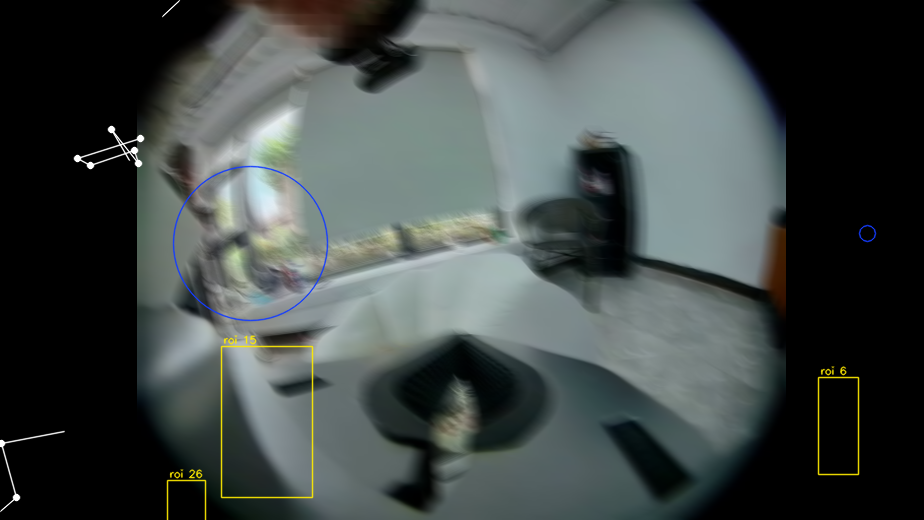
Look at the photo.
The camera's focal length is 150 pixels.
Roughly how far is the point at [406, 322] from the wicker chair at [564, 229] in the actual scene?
125.0 cm
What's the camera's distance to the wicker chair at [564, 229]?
107.6 cm
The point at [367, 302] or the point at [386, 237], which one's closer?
The point at [367, 302]
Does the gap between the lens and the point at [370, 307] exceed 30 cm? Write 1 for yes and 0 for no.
1
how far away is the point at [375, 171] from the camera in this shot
102.8 cm
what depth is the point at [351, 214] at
103.3 cm
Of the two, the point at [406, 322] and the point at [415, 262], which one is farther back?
The point at [415, 262]
